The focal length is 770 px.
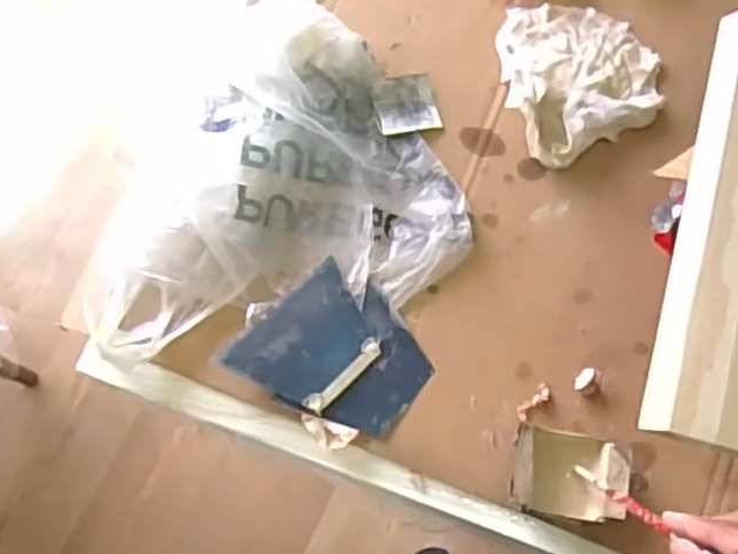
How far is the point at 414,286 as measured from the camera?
71.6cm

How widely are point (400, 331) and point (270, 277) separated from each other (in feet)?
0.43

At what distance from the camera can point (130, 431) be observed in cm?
144.1

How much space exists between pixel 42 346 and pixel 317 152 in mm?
1082

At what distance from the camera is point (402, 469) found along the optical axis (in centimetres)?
67.2

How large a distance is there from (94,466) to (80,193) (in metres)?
0.60

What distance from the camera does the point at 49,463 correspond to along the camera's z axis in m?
1.43

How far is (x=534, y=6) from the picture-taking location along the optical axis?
2.659 ft

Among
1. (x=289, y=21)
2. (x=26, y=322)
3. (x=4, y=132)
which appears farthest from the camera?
(x=4, y=132)

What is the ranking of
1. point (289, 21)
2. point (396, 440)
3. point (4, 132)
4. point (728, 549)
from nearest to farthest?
point (728, 549) → point (396, 440) → point (289, 21) → point (4, 132)

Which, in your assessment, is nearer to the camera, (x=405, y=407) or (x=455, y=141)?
(x=405, y=407)

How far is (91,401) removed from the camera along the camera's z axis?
57.05 inches

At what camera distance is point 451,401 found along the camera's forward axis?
685 millimetres

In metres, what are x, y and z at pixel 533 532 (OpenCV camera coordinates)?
(0.142, 0.220, 0.651)

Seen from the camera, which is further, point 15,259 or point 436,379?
point 15,259

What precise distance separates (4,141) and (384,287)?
169.9cm

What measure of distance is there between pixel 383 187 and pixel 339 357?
0.548 ft

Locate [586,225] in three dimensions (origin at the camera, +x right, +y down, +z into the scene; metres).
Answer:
(0.206, -0.047, 0.735)

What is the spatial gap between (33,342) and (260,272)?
1061 mm

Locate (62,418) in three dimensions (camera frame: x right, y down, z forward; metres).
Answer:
(-0.583, 0.270, 1.450)

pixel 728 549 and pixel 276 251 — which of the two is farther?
pixel 276 251

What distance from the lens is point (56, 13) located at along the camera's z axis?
208.4 cm

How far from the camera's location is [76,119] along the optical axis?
2.22 m
